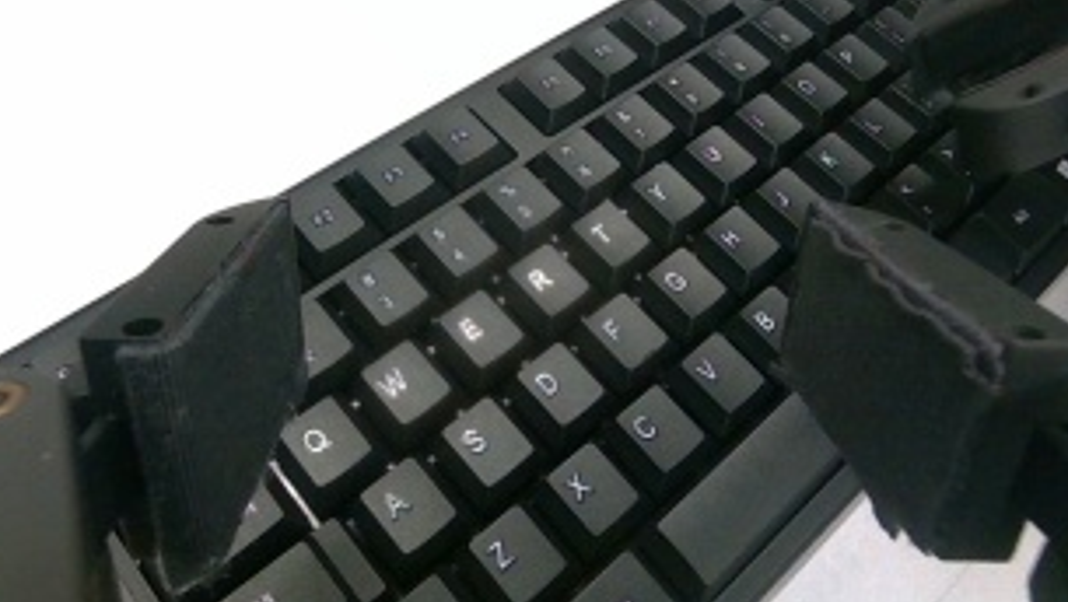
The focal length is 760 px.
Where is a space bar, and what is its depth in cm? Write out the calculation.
Location: (768, 474)
Opposite edges: (712, 470), (772, 530)
Apparent size = √((772 - 712)² + (530 - 470)²) = 85 px
Physical size ≈ 1.6 cm
Distance from the camera = focal length × physical size / apparent size = 760 × 1.6 / 85 = 14.3 cm
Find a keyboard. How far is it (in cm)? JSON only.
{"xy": [551, 488], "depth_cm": 14.1}
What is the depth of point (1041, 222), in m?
0.18
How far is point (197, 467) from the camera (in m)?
0.08
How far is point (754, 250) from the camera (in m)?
0.17
